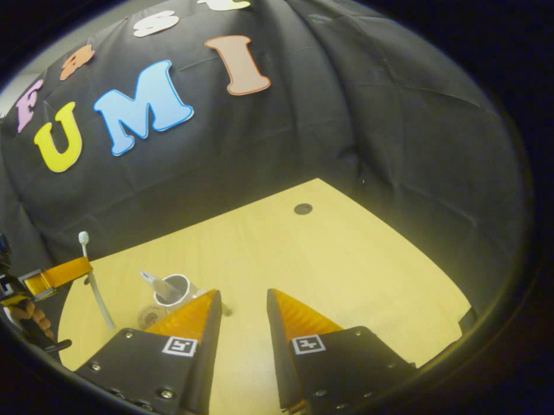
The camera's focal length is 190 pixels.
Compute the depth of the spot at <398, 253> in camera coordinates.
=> 337 mm.
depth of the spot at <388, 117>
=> 457 mm.
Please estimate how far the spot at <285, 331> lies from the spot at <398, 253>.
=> 366 mm.
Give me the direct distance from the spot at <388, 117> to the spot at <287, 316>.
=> 643 mm.
